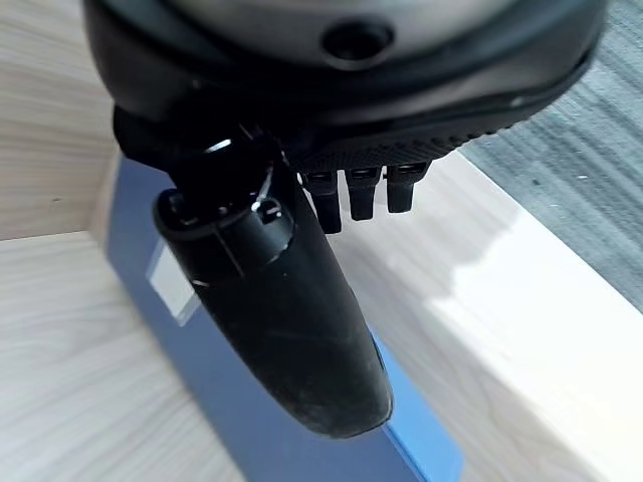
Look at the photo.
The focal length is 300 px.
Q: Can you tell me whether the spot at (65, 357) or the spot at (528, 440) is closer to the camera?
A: spot at (528, 440)
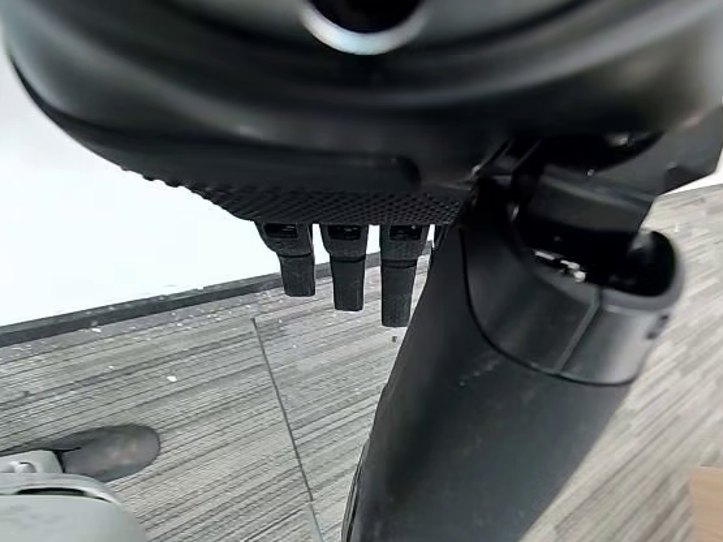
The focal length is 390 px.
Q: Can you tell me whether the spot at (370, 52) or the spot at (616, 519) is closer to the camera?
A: spot at (370, 52)
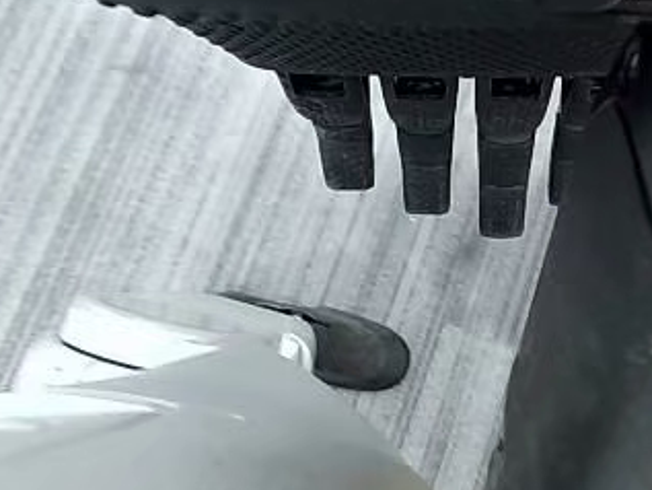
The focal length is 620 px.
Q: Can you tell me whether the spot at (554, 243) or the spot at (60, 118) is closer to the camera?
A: spot at (554, 243)
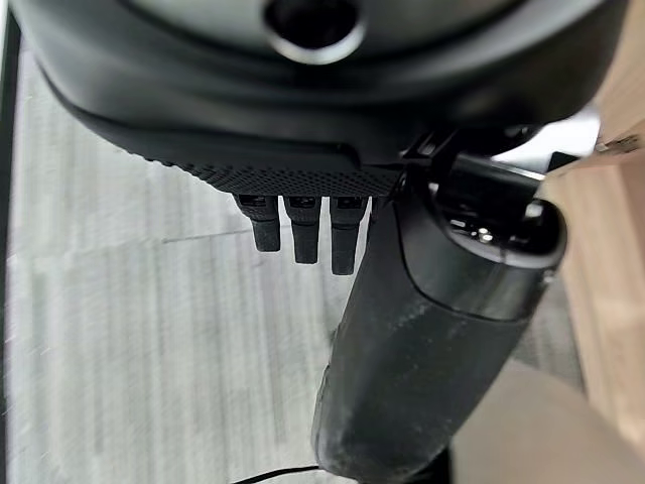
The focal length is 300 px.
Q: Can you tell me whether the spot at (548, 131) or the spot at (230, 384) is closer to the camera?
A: spot at (548, 131)
